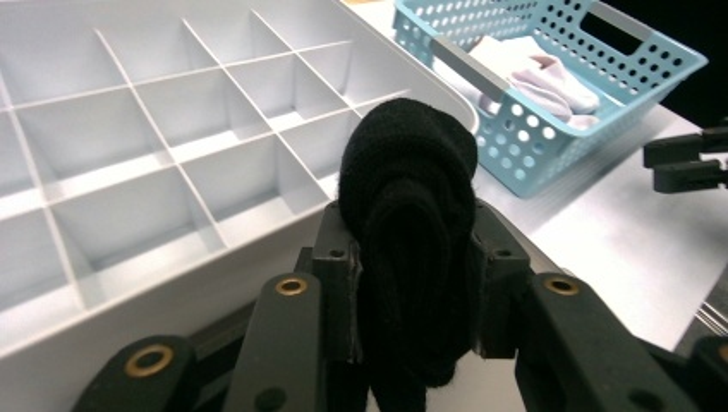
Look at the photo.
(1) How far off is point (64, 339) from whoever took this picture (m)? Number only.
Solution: 0.132
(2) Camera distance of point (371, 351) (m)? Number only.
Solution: 0.081
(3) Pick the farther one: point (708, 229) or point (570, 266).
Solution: point (708, 229)
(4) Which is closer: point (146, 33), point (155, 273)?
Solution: point (155, 273)
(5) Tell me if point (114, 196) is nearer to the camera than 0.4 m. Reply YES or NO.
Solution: YES
